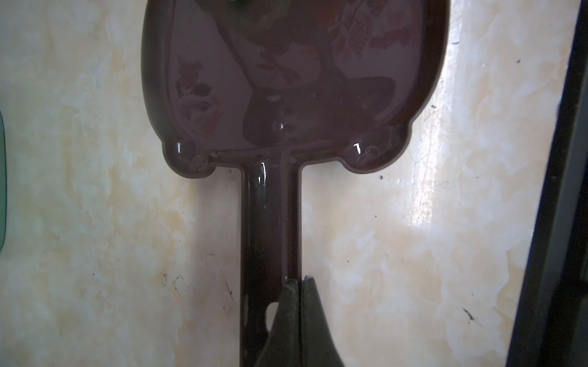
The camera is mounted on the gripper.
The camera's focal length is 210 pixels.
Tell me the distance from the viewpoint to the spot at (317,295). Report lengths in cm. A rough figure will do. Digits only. 8
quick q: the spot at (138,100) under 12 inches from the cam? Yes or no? yes
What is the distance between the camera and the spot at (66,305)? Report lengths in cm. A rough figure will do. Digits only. 19
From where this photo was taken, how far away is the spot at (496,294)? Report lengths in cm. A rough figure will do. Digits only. 12
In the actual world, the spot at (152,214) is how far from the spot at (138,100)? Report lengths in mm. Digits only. 86
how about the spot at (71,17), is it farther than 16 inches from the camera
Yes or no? no
